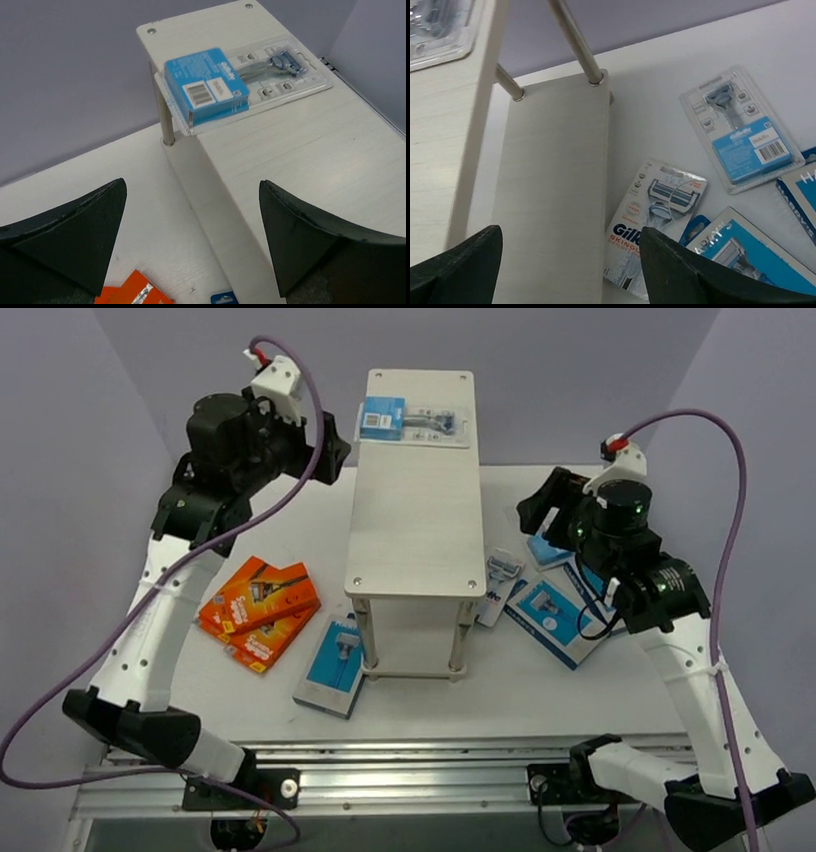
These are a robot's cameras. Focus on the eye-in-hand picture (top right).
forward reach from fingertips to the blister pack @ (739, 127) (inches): 10.9
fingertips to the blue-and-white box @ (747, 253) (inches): 13.3
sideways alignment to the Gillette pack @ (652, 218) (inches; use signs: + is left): -4.9
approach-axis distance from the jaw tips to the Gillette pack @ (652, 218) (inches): 7.4
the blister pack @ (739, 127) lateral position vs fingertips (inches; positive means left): -9.8
